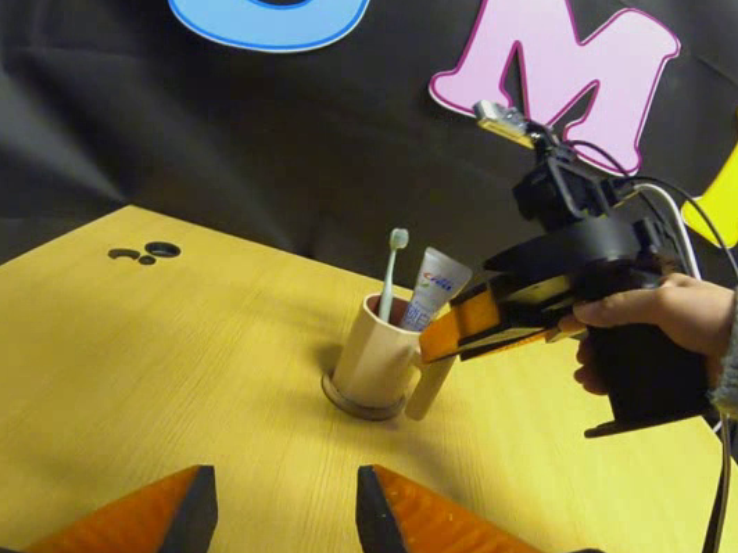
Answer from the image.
Compute the depth of the point at (437,193) in camera coordinates. Report lengths in inches.
25.5

Give me the depth of the dark round coaster at (358,409). Report lengths in inches.
16.5

Given the toothpaste tube at (439,286) and the point at (326,286), return the one closer to the camera.
toothpaste tube at (439,286)

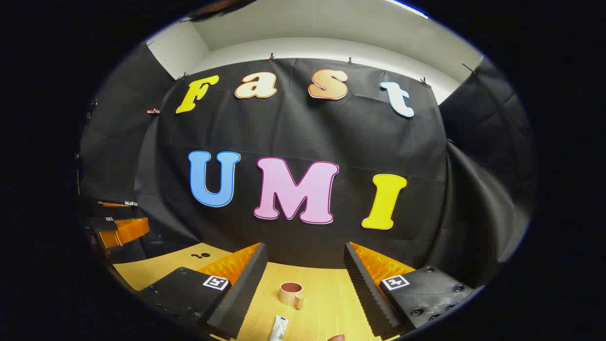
Compute the depth of the point at (288,124) in camera coordinates. Report lengths in inches.
27.7

Give me the depth of the point at (423,101). Report lengths in inches.
25.8

Given the point at (415,226) and the point at (302,57), return the one closer to the camera.
point at (415,226)

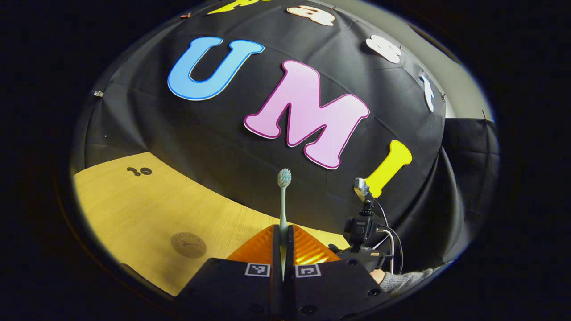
Compute the depth of the round coaster at (188,244) in camera coordinates. Report lengths in inches.
9.6

Give me the depth of the point at (177,98). Report lengths in inches.
13.4

Given the point at (357,125) and the point at (387,196), return the one closer to the camera.
point at (357,125)

